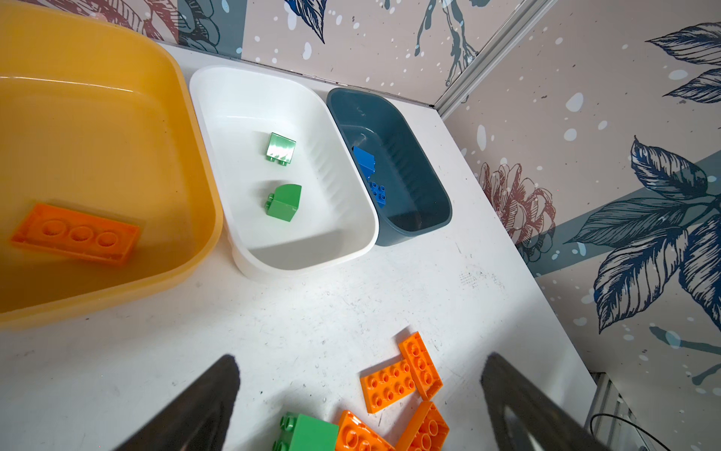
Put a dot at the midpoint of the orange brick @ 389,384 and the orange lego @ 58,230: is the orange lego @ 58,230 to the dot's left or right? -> left
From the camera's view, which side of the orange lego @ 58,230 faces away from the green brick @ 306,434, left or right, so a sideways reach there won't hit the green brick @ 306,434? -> left
